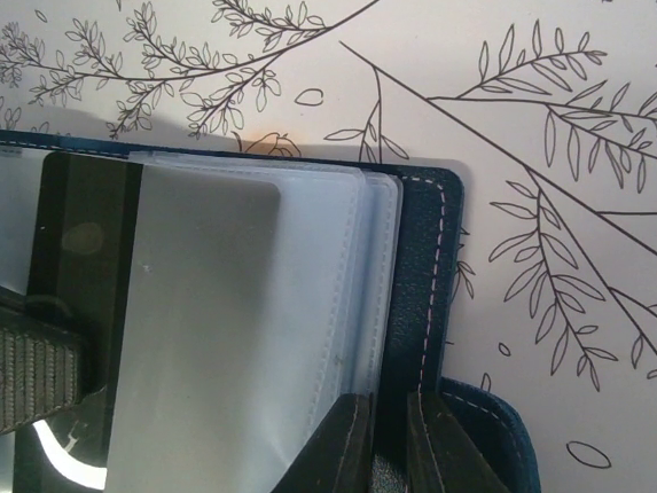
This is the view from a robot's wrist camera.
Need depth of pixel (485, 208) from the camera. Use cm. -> 9.3 cm
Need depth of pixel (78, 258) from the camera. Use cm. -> 12.4 cm
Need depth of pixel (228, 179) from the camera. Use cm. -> 10.6 cm
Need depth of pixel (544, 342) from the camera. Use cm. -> 8.9 cm
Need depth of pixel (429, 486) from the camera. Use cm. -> 6.2 cm
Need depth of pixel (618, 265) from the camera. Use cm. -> 8.3 cm
